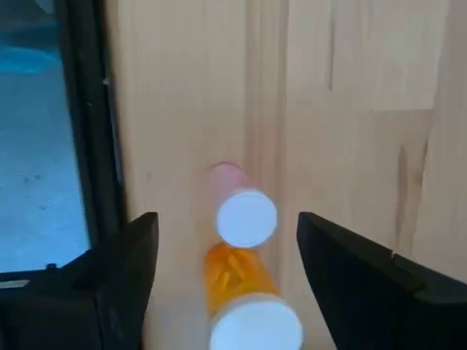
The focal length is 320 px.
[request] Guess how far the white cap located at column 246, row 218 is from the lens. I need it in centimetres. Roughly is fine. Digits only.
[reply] 14
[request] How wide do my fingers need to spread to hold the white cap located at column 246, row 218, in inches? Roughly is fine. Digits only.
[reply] 1
